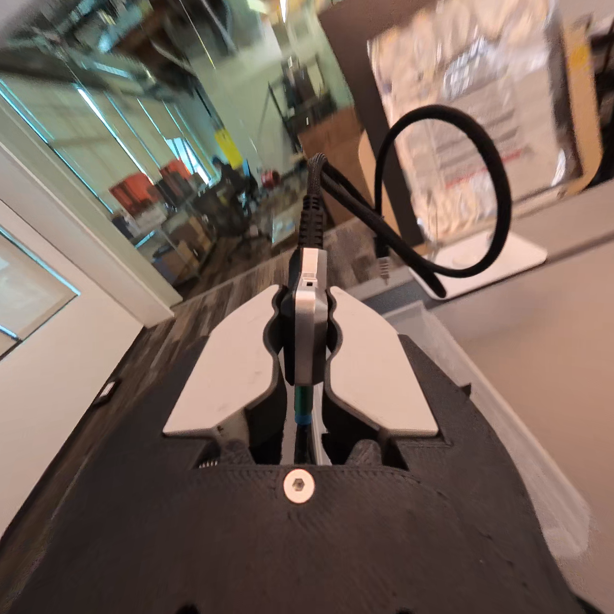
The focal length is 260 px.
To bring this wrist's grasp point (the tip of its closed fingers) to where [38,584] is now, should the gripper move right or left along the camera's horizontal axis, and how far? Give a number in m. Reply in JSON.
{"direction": "left", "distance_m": 0.043}

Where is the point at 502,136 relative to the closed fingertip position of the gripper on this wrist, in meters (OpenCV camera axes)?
(0.306, -0.258, 0.260)

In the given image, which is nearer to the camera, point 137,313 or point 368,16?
point 368,16

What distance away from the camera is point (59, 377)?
2.151 meters

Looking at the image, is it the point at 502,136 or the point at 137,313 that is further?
the point at 137,313

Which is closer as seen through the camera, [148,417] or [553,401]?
[148,417]

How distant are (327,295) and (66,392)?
295.9 cm

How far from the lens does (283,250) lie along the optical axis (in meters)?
3.125

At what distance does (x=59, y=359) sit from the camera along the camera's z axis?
7.266 ft

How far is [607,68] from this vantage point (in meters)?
1.640

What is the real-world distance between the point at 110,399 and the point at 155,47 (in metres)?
5.372

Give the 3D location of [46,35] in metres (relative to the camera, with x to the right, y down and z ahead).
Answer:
(-2.515, -2.614, 2.484)

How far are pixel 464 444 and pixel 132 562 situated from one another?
0.223 ft

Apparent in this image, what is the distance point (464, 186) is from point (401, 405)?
487mm

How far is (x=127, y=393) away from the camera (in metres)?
2.240

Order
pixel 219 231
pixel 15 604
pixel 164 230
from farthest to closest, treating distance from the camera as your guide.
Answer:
pixel 219 231
pixel 164 230
pixel 15 604

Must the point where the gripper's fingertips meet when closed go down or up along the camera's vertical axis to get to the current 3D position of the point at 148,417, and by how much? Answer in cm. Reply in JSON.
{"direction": "down", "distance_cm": 3.8}

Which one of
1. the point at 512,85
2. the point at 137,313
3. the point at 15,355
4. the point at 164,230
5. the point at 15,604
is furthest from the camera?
the point at 164,230

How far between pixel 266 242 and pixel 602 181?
313.1cm

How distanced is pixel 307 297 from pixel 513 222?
0.735 metres

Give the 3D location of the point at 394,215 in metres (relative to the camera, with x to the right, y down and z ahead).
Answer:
(0.154, -0.162, 0.454)

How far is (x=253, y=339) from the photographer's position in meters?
0.092

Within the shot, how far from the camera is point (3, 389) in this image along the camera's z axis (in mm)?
1829

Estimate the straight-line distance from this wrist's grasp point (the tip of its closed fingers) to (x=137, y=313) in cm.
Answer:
356.1

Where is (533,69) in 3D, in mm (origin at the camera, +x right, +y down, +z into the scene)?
(329, -345, 373)

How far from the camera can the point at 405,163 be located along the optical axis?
1.402 ft

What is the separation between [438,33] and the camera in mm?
367
